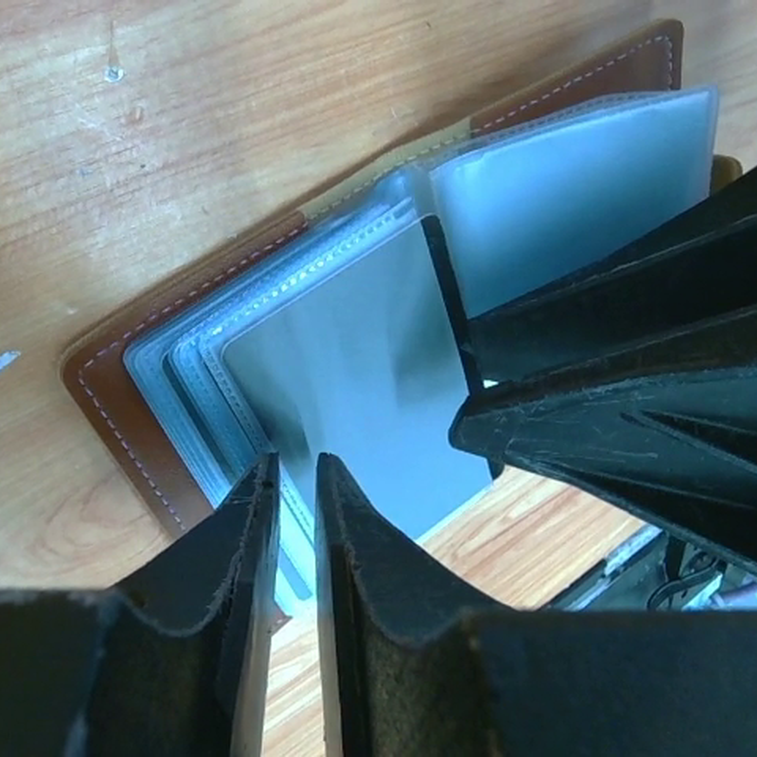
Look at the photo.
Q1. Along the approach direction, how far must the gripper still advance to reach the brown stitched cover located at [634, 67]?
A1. 9 cm

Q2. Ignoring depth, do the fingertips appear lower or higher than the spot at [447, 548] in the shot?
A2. higher

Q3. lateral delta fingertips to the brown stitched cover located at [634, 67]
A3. 9 cm right

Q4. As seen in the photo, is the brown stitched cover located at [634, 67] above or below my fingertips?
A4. above

